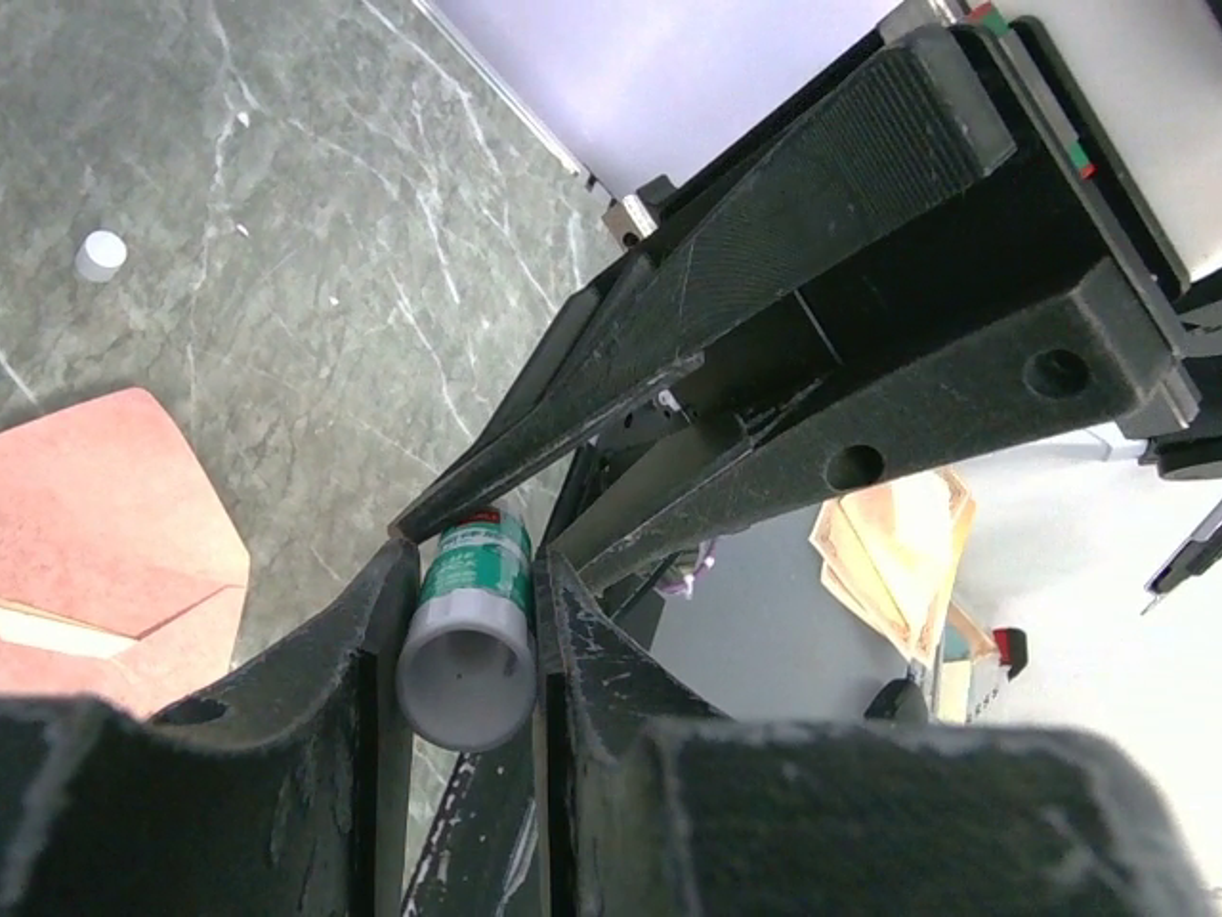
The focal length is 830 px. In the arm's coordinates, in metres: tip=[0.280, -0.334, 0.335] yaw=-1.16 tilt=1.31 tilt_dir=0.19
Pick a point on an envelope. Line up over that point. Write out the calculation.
Envelope: at (54, 574)
Going straight down, the gripper lands at: (80, 674)
Offset right in the picture: about -0.019 m
Offset up in the picture: about 0.044 m
Picture right, in the arm's axes = (cos(yaw), sin(yaw)) = (cos(-1.16), sin(-1.16)) = (0.399, -0.917)
Picture up, in the arm's axes = (-sin(yaw), cos(yaw)) = (0.917, 0.399)
Move = offset right * picture right + offset up * picture up = -0.019 * (0.399, -0.917) + 0.044 * (0.917, 0.399) = (0.033, 0.035) m
New position = tip + move = (0.280, -0.334) + (0.033, 0.035) = (0.313, -0.299) m
Length of the move = sqrt(0.033^2 + 0.035^2) = 0.048 m
Lined up to begin with (within 0.02 m)? 0.048 >= 0.02, so no
